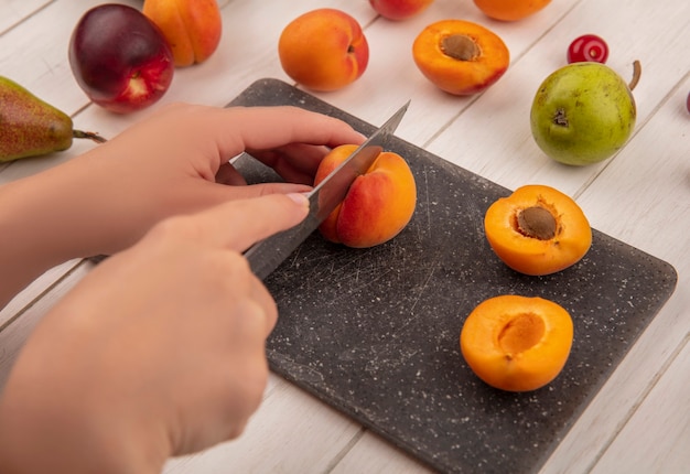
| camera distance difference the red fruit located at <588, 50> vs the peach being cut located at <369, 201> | 4.5 inches |
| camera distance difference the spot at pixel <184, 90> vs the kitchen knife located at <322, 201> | 5.6 inches |
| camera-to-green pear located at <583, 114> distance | 26.9 inches |
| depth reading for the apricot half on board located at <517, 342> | 23.9 inches |
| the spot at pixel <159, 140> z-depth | 24.5 inches |
